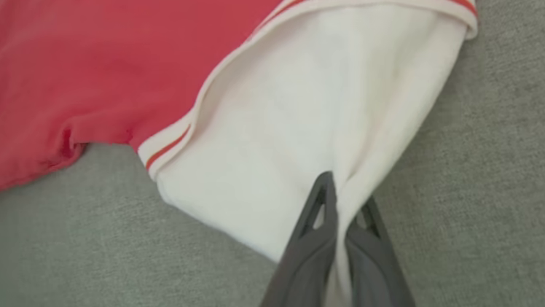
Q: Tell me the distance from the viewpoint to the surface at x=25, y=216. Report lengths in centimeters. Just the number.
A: 28.0
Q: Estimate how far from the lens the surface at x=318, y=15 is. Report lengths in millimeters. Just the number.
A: 125
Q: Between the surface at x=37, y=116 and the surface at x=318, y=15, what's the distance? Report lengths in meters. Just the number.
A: 0.209
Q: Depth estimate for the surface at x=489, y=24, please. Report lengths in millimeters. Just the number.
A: 111
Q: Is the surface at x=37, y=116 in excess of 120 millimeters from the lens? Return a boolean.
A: true
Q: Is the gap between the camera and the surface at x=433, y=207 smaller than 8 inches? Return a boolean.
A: true
